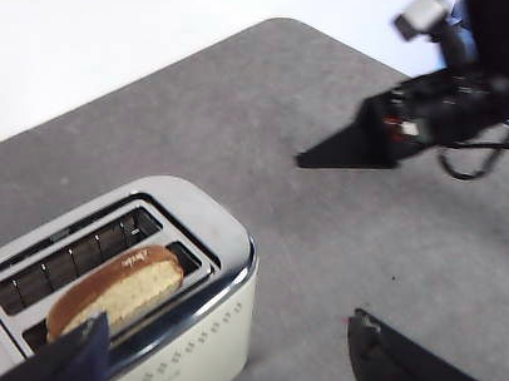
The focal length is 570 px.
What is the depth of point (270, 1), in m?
1.08
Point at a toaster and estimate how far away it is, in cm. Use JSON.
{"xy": [183, 341], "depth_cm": 42.9}
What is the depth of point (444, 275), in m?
0.69
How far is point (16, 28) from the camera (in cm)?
74.7
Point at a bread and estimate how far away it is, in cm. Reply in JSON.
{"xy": [117, 291], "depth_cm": 39.4}
